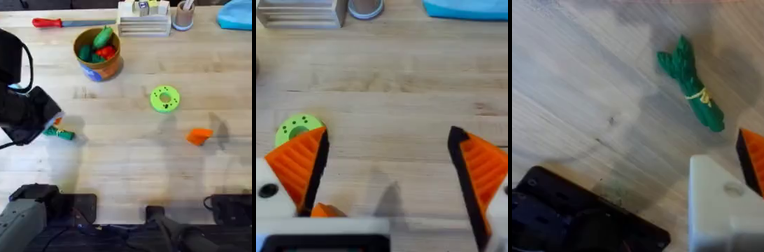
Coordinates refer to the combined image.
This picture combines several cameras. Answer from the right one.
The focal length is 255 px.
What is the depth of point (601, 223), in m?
0.291
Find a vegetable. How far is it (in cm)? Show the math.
Position in the image: (692, 94)
Edges: (672, 50), (724, 126)
Span in the image = √((724 - 672)² + (126 - 50)²) = 92 px
Physical span ≈ 9.7 cm
Depth = focal length · physical span / span in the image = 255 · 9.7 / 92 = 26.9 cm
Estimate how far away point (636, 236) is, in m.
0.333
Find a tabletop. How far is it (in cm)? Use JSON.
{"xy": [559, 83], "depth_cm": 25.0}
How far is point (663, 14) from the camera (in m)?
0.240
